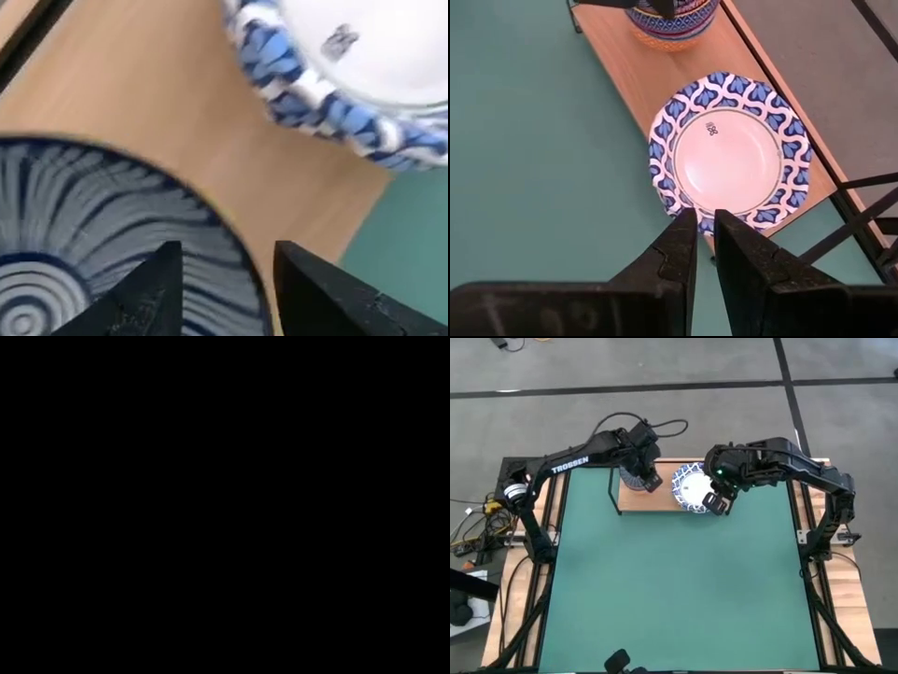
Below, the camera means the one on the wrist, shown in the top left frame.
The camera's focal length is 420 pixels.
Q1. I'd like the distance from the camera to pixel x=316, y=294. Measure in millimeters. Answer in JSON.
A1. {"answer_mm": 79}

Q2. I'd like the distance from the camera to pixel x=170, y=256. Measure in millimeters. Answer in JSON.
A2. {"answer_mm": 92}

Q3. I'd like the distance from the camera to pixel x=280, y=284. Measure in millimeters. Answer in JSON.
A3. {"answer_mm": 98}

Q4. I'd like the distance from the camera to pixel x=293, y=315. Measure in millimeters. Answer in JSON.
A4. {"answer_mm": 91}

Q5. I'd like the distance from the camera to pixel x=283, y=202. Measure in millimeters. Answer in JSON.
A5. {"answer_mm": 238}

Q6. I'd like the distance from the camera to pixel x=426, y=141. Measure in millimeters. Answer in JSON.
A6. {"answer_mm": 170}

